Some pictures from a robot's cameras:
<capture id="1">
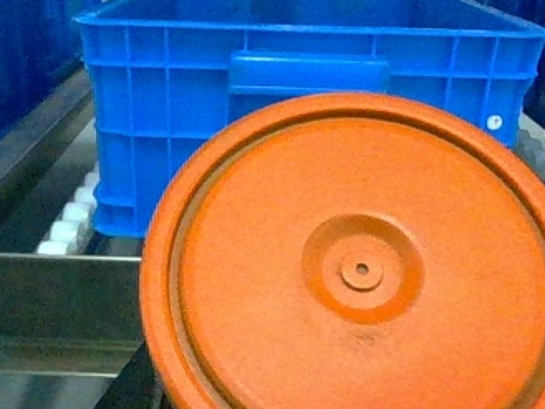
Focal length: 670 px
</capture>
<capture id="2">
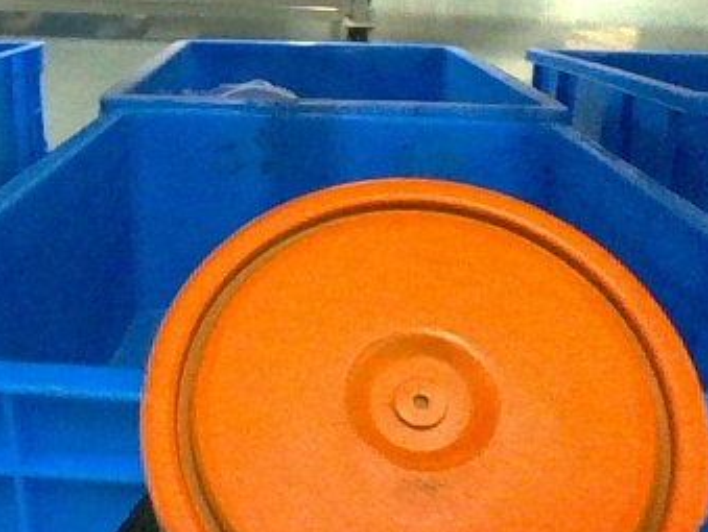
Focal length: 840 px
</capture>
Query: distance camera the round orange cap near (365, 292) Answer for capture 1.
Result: 2.6 inches
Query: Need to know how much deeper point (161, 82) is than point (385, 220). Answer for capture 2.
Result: 28.7 inches
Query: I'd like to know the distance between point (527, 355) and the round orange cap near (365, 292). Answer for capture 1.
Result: 0.7 inches
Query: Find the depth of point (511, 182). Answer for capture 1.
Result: 2.7 inches
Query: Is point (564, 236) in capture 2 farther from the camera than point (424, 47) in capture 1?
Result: no
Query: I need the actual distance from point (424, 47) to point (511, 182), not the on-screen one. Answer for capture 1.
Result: 15.3 inches
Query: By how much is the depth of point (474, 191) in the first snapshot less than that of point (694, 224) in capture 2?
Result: 12.1 inches
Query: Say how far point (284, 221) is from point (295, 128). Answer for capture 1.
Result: 0.4 inches
